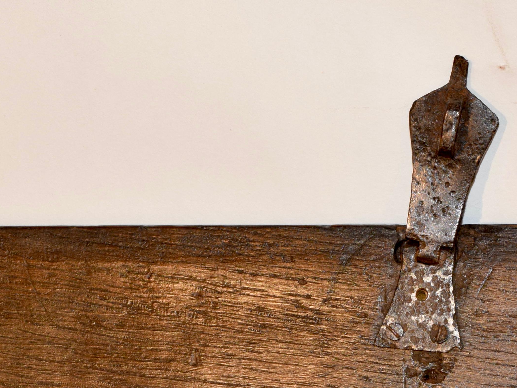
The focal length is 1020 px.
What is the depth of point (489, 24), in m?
0.391
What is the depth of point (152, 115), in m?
0.415
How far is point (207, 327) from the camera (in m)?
0.416
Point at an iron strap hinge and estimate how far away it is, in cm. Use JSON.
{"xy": [436, 212], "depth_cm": 39.7}
